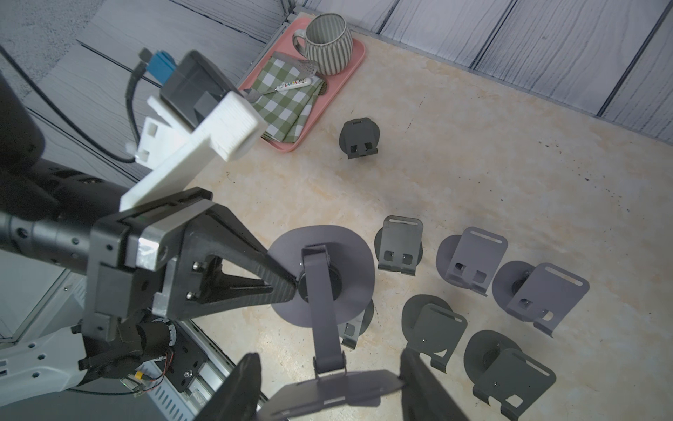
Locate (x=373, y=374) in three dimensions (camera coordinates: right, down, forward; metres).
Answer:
(0.017, 0.058, 0.097)

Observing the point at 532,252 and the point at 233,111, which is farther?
the point at 532,252

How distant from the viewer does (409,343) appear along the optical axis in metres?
0.346

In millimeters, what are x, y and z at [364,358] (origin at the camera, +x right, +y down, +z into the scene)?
(53, 208, 391)

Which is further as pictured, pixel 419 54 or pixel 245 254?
pixel 419 54

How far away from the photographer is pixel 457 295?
38.7 centimetres

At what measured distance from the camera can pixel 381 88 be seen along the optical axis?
1.664 feet

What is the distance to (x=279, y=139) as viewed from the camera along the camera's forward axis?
1.664ft

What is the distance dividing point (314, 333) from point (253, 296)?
61 millimetres

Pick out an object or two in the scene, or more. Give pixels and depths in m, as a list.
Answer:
- striped mug (327, 44): 0.465 m
- checked cloth (287, 94): 0.530 m
- folded stand (359, 138): 0.468 m
- pink tray (338, 84): 0.521 m

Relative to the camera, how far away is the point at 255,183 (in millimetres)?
510

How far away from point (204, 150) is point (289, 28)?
0.593m

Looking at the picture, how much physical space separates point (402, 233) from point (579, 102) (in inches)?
16.07

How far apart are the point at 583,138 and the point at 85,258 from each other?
660 mm

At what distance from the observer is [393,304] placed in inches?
15.83

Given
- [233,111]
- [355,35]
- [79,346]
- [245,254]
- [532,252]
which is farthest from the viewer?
[355,35]

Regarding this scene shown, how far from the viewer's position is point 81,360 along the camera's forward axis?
0.312 metres

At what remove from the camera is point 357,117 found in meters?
0.502
